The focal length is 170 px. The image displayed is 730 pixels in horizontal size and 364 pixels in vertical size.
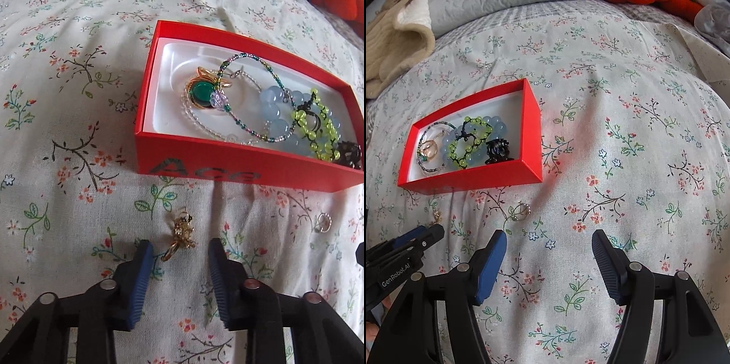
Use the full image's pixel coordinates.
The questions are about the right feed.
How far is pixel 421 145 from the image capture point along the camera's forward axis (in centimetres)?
17.1

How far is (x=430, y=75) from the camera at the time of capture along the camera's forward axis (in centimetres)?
31.3

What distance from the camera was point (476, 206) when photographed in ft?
0.59

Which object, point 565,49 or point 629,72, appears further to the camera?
point 565,49

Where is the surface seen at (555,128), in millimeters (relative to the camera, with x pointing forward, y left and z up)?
(192, -9, 62)

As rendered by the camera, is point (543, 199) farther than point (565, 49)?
No

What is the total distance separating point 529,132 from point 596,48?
0.27m

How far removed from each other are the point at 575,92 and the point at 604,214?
6.11 inches

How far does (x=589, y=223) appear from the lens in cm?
15.2

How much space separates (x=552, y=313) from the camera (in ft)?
0.41

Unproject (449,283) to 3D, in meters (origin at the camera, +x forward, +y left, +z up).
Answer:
(0.060, 0.046, -0.046)

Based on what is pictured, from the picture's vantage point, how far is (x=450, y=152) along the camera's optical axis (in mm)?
153

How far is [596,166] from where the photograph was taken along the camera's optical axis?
6.44 inches

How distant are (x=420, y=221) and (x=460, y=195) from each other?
0.282 ft

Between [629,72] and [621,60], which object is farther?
[621,60]

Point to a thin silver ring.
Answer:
[519,211]

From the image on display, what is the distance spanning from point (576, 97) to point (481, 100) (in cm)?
11.5

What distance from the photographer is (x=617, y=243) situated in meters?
0.14
